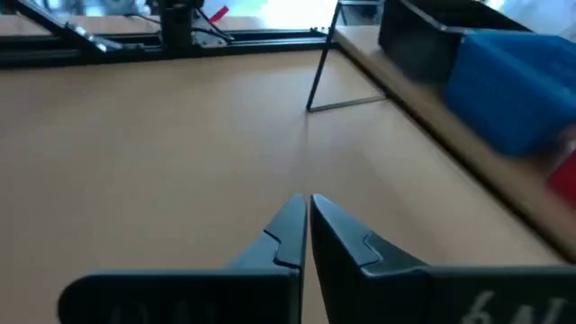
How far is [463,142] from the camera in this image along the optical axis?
0.281m

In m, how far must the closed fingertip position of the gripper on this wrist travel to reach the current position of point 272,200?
0.254

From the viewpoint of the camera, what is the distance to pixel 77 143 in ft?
1.174

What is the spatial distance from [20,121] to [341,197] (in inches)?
16.48

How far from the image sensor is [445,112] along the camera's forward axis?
301 millimetres

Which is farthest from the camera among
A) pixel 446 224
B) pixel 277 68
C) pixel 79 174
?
pixel 277 68

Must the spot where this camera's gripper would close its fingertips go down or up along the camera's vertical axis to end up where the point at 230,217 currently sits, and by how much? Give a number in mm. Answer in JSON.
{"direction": "down", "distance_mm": 43}

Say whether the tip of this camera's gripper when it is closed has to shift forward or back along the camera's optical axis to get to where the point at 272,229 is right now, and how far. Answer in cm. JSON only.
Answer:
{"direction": "back", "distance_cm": 3.4}

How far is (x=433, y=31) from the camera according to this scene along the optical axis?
0.972 ft

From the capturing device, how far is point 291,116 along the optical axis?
48.3 cm

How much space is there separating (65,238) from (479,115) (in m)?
0.419

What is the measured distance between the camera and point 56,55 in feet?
1.460

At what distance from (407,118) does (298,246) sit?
1.790 ft

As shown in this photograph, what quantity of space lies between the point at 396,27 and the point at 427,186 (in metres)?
0.231

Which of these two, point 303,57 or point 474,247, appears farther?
point 303,57

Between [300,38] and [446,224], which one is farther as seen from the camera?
[300,38]

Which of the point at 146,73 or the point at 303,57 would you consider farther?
the point at 303,57

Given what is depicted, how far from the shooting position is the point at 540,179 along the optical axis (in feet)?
0.809

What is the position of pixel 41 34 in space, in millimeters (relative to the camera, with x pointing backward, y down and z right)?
(-464, -206, -395)

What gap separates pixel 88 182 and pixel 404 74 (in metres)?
0.383

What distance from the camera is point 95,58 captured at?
468 millimetres

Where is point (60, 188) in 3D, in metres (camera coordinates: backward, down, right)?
(-0.313, 0.028, -0.246)

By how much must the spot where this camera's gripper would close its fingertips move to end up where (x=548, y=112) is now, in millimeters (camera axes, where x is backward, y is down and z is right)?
(-122, -59, 198)

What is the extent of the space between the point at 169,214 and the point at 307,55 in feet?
1.550

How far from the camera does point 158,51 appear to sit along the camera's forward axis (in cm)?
50.9

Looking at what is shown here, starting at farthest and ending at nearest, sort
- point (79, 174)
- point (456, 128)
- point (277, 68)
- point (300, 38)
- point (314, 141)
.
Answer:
1. point (300, 38)
2. point (277, 68)
3. point (314, 141)
4. point (79, 174)
5. point (456, 128)

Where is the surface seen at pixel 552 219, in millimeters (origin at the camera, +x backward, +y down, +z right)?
(-228, 44, 209)
